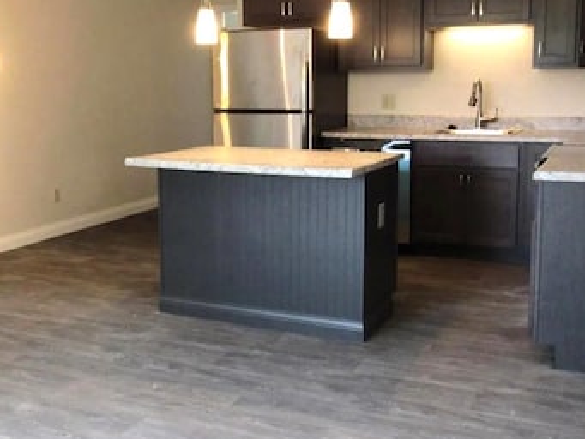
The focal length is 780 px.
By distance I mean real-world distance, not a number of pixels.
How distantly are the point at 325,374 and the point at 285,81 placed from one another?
3.02 m

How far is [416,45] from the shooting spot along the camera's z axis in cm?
605

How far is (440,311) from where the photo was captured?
461 cm

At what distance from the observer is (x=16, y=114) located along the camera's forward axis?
20.3ft

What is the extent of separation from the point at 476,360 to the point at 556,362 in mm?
353

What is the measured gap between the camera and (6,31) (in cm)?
597

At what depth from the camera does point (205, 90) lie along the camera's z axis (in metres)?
8.78

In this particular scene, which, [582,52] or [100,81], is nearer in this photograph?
[582,52]

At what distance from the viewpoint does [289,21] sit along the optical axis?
6.35 metres

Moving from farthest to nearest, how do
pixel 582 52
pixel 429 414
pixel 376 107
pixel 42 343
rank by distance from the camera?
1. pixel 376 107
2. pixel 582 52
3. pixel 42 343
4. pixel 429 414

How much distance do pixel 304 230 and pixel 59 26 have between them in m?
3.57

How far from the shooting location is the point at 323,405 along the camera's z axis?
3294mm

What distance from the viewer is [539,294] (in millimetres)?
3689

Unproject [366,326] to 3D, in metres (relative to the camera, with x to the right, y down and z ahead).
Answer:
(0.37, 0.55, 4.09)

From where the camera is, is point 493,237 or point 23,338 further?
point 493,237

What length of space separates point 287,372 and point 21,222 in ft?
11.7

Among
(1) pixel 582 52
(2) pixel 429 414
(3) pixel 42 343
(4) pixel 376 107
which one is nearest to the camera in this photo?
(2) pixel 429 414

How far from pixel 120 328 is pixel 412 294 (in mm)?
1815

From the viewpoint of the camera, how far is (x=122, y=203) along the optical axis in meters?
7.58

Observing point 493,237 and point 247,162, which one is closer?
point 247,162

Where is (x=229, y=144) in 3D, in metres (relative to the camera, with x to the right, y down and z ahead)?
(-0.52, -0.61, 6.40)

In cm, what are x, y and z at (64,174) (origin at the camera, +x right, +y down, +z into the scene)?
(-201, -40, 678)

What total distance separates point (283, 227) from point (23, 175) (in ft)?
10.1
